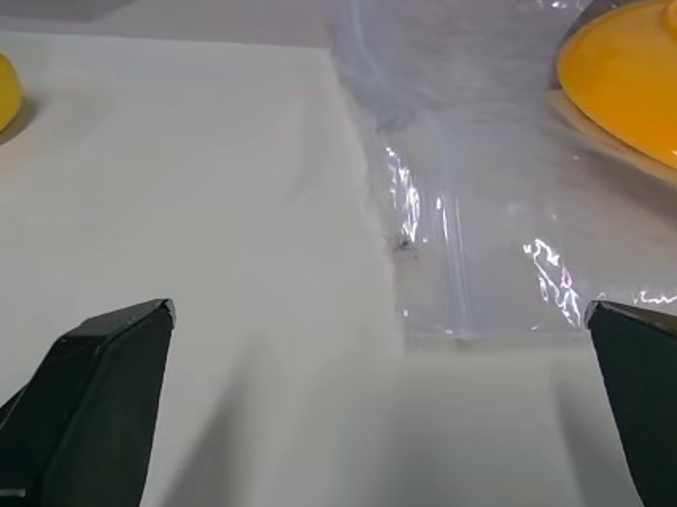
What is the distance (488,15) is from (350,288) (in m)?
0.255

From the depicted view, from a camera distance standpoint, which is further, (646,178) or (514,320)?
(646,178)

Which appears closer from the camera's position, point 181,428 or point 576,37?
point 181,428

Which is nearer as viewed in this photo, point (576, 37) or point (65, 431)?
point (65, 431)

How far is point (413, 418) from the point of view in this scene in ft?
0.436

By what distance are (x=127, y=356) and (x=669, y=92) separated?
0.622 ft

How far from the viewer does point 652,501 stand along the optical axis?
0.265 feet

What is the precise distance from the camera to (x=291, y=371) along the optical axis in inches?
5.66

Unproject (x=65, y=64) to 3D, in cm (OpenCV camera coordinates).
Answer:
(-13.5, -9.3, 30.9)

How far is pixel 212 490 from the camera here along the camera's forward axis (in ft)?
0.385

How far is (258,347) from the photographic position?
0.150m

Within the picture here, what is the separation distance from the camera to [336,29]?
34.8cm

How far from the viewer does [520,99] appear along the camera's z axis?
260 mm

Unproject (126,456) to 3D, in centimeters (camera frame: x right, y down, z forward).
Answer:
(-2.7, 2.6, 7.8)

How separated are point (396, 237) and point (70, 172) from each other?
0.121m

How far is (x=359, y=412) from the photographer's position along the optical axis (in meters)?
0.134

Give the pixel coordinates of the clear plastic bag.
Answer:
(490, 228)

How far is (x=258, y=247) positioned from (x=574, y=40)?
165 mm
